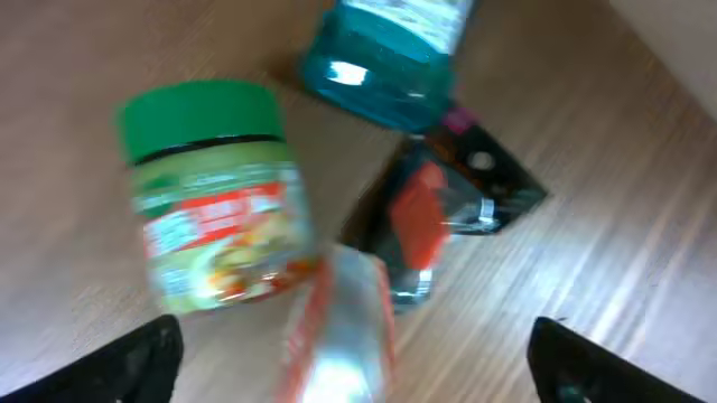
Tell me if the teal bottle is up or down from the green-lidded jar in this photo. up
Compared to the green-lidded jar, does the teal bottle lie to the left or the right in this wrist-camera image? right
